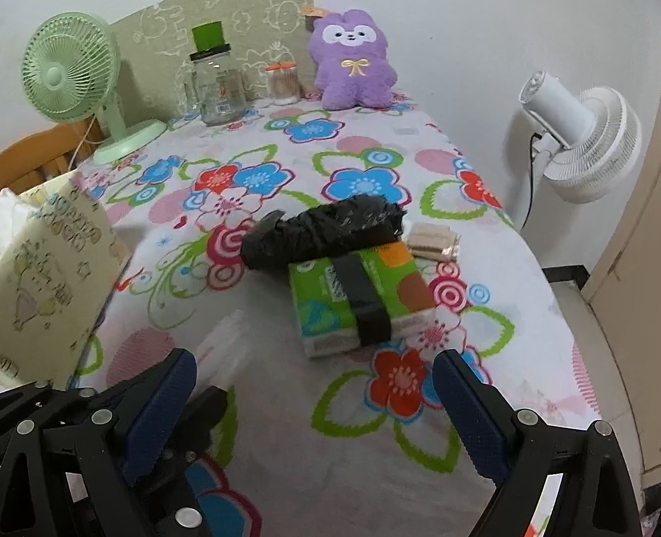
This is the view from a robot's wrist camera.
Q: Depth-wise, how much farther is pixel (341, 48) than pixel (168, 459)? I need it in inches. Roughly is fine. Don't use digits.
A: Thirteen inches
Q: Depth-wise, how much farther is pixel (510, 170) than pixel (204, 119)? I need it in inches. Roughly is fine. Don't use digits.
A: Nine inches
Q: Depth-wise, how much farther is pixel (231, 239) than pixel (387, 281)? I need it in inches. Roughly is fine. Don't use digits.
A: Three inches
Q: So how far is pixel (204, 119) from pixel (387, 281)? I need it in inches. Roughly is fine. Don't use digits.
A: Nineteen inches
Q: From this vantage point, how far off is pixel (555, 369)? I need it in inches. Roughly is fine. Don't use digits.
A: Six inches
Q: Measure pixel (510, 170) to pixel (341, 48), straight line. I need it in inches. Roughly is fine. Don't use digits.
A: Twenty-two inches
